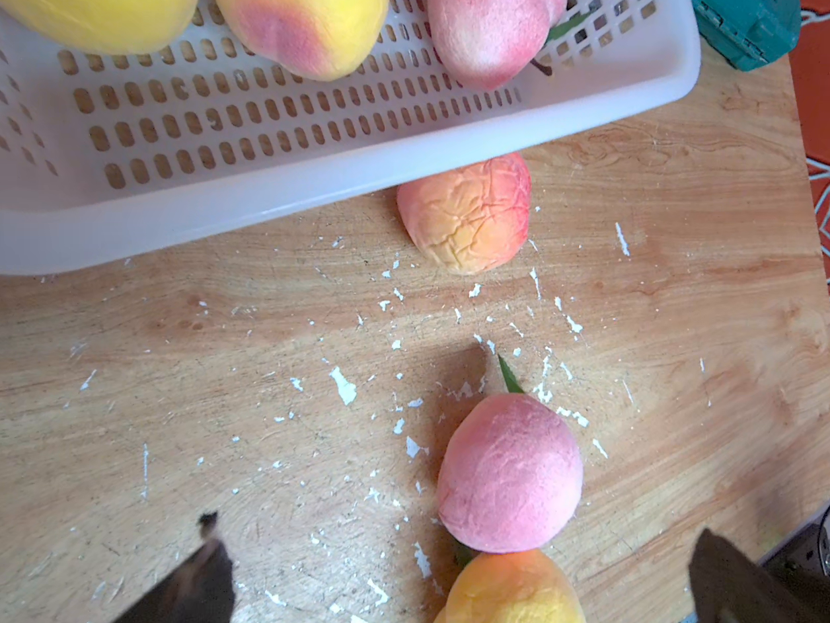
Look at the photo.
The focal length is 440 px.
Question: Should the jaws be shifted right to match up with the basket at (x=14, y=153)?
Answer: No.

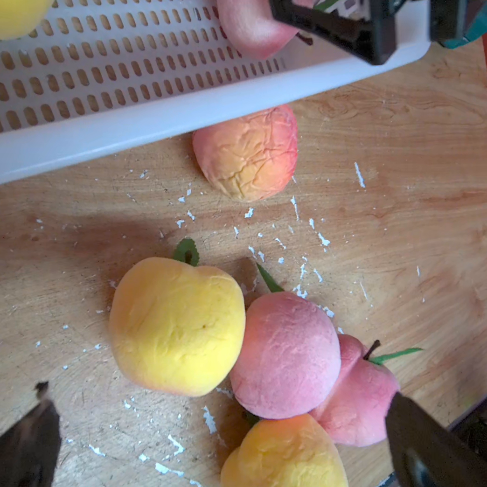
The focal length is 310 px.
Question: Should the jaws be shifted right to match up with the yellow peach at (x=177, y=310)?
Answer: No.

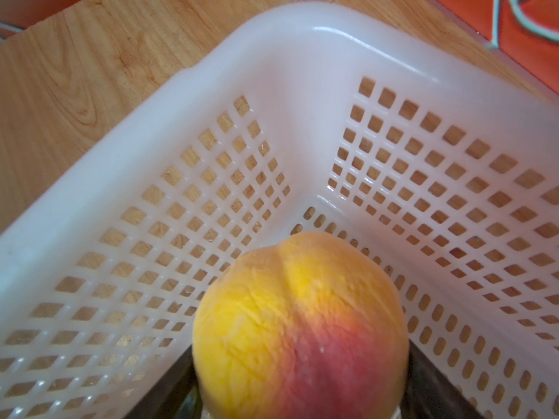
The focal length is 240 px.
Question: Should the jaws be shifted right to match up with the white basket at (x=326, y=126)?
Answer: Yes.

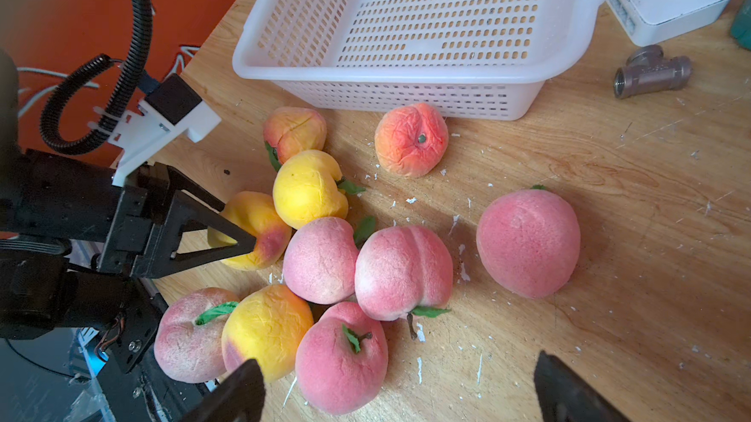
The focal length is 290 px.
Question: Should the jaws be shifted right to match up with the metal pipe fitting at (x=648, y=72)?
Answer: Yes.

